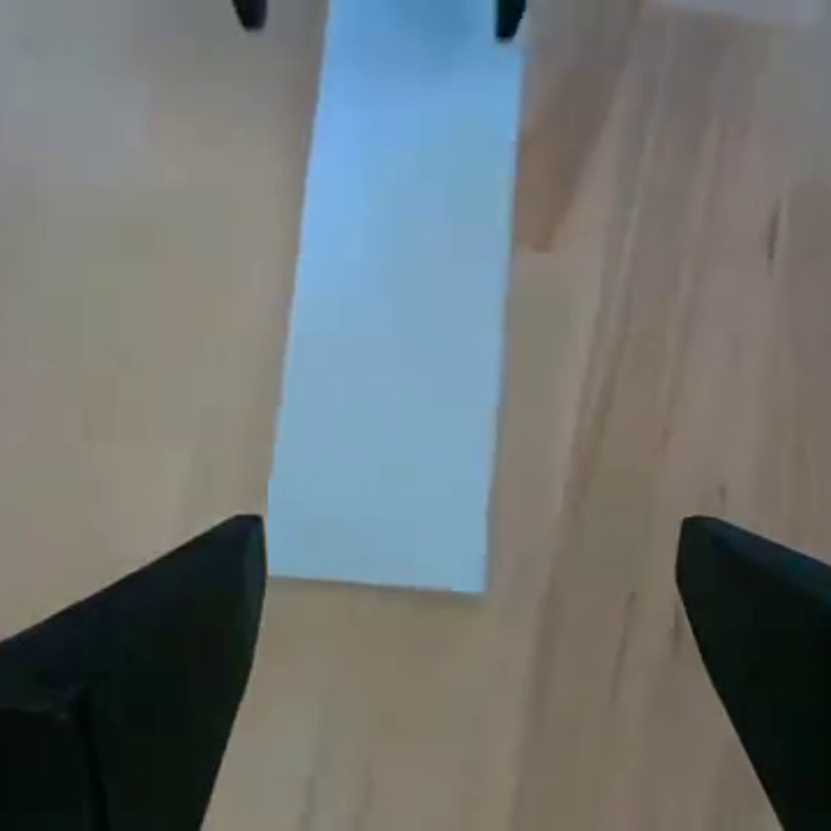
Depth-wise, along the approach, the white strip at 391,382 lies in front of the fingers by 0.08 m.
